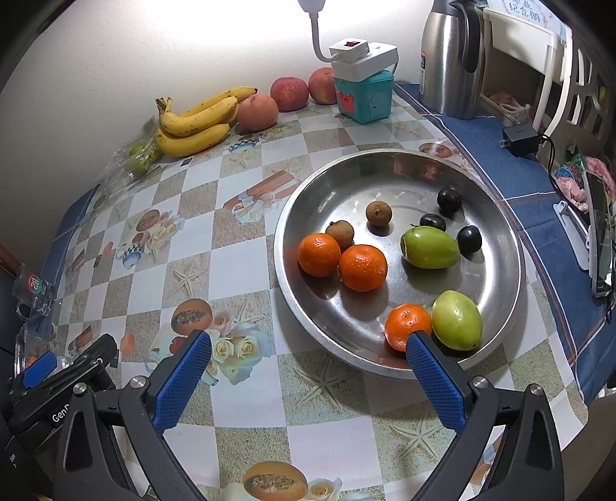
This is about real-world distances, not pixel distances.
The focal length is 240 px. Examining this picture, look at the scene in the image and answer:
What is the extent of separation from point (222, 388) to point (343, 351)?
114 millimetres

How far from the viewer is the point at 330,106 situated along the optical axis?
0.373 meters

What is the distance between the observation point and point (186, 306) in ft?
0.732

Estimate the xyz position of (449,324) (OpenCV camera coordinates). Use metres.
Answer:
(0.100, 0.041, 0.140)

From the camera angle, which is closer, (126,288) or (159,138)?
(126,288)

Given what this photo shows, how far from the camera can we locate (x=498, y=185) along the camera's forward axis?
22.7cm

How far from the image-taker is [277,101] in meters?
0.363

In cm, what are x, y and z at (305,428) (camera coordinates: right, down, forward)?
(-0.1, 12.7, 15.2)

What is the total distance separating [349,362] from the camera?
14.4cm

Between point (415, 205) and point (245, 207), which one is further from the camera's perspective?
point (245, 207)

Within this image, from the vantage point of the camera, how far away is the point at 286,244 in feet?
0.659

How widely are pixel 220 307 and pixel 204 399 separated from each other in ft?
0.297

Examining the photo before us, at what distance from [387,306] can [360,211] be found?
0.105 metres

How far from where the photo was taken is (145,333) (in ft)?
0.704

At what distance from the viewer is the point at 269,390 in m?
0.172

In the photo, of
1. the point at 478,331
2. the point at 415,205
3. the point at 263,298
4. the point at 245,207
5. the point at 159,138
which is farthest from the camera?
the point at 159,138

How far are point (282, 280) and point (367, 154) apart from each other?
16.9 centimetres

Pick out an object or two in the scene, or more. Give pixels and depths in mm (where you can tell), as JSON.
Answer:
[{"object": "charger", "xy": [519, 139]}, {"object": "lamp", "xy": [364, 94], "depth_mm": 273}, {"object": "round steel tray", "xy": [500, 215], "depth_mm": 175}, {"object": "steel kettle", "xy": [454, 58]}]
